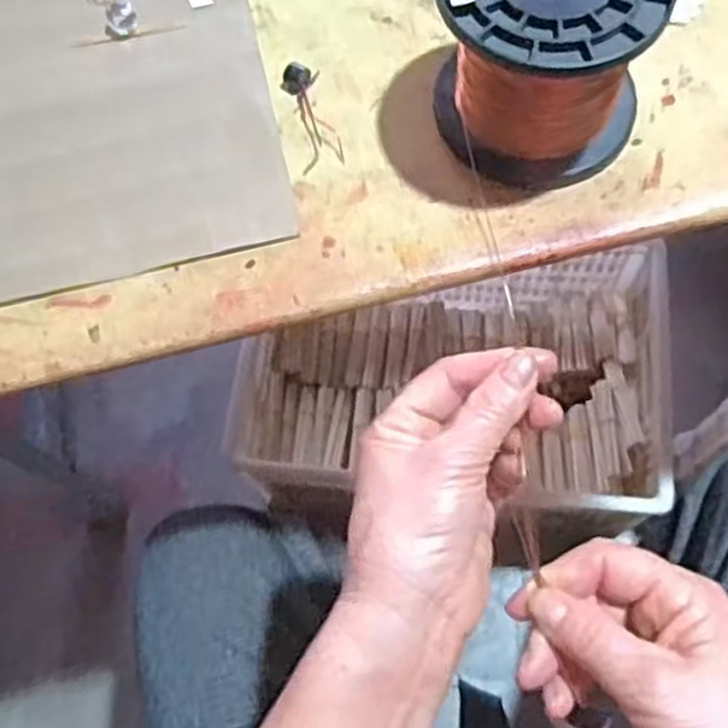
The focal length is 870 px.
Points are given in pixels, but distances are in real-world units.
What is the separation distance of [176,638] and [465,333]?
20.86 inches

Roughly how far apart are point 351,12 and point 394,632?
306mm

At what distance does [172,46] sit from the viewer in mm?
440

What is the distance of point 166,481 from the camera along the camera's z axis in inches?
45.43

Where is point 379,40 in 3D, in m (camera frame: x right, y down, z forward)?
(0.008, -0.169, 0.435)

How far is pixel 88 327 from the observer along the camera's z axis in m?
0.389

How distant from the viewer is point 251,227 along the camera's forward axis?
403mm

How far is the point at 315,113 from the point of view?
0.420 metres

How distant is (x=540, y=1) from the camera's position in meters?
0.330

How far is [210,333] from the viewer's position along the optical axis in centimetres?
38.4

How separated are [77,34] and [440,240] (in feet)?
0.744

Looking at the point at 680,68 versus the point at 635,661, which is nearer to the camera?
the point at 635,661

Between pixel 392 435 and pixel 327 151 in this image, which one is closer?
pixel 392 435

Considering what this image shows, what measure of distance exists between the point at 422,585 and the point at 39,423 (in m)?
0.722

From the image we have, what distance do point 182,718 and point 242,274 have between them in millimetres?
302

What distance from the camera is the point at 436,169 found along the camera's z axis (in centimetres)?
40.7

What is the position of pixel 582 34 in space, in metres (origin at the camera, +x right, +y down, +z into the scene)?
(0.086, -0.129, 0.324)

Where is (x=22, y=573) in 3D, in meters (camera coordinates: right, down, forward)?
(-0.414, 0.249, 1.104)

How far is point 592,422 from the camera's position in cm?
94.1

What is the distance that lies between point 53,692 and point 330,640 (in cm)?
88.4

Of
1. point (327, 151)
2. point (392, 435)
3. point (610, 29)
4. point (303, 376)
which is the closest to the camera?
point (610, 29)

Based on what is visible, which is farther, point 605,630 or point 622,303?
point 622,303

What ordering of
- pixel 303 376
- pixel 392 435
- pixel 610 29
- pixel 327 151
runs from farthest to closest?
pixel 303 376 → pixel 327 151 → pixel 392 435 → pixel 610 29
